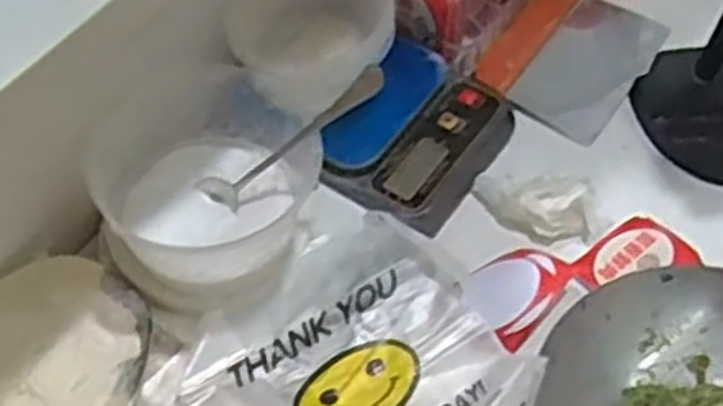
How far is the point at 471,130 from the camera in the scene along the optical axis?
2.377 feet

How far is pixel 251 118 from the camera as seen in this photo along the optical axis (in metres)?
0.64

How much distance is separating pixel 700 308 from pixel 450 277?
0.16 metres

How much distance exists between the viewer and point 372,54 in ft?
2.24

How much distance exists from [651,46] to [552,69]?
84 millimetres

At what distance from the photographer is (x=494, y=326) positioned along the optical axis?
0.65 meters

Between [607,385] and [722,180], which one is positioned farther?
[722,180]

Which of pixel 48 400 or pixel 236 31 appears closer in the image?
pixel 48 400

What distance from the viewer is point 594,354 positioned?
0.62 m

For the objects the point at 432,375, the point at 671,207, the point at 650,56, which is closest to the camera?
the point at 432,375

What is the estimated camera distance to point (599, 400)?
23.98 inches

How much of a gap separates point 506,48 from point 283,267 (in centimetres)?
28.0

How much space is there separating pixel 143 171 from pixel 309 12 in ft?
0.62

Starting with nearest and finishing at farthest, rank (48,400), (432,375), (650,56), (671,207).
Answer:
(48,400) < (432,375) < (671,207) < (650,56)

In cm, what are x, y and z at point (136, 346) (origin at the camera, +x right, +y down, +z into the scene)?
(-14.2, 9.1, 59.4)

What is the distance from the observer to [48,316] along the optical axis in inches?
24.08

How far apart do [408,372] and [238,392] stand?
0.11 m

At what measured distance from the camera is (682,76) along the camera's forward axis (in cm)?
76.6

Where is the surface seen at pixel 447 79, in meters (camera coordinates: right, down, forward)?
(0.065, -0.094, 0.743)

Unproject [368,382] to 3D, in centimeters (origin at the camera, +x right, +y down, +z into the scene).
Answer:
(0.4, 11.5, 61.5)

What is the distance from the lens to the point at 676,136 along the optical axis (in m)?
0.74

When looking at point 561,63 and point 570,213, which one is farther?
point 561,63

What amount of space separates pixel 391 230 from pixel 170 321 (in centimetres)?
16.1
